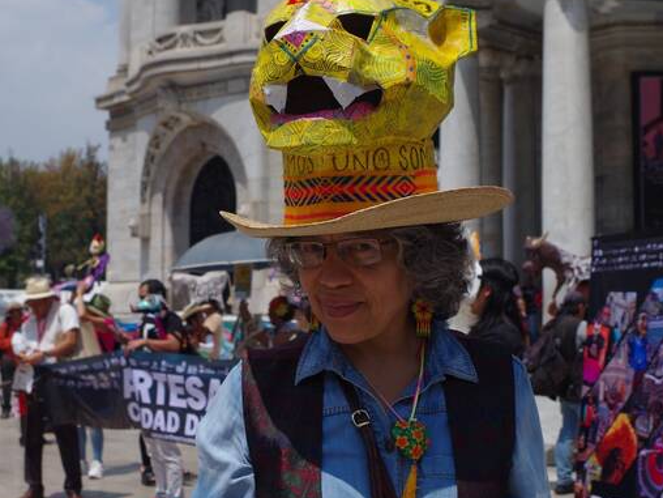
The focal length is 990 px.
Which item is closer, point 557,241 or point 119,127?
point 557,241

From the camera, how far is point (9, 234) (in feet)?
183

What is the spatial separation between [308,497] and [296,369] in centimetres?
30

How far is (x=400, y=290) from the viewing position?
2.40m

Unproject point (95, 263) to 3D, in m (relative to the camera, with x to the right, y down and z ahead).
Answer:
(-2.72, 0.17, 11.39)

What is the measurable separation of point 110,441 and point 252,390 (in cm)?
1122

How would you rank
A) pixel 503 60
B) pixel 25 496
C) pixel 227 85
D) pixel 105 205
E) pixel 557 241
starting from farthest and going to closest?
pixel 105 205 > pixel 227 85 > pixel 503 60 > pixel 557 241 > pixel 25 496

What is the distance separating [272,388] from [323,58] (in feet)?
2.53

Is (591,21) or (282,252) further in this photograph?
(591,21)

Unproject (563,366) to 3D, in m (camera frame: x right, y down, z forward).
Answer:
(1.94, 0.98, 8.23)

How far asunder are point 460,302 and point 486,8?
1816 cm

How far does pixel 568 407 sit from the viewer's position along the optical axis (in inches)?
335

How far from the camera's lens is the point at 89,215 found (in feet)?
211

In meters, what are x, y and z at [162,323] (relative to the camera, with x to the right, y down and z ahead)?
(-1.60, 0.70, 9.34)

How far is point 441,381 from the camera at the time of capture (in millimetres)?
2322

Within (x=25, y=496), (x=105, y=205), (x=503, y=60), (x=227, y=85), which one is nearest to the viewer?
(x=25, y=496)

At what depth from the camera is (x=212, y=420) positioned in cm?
228

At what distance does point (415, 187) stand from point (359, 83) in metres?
0.28

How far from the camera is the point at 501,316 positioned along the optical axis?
7.49 m

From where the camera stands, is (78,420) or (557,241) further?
(557,241)

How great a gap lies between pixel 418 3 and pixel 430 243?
611 millimetres

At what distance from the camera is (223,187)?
30.8 metres

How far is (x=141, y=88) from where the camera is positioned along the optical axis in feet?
102
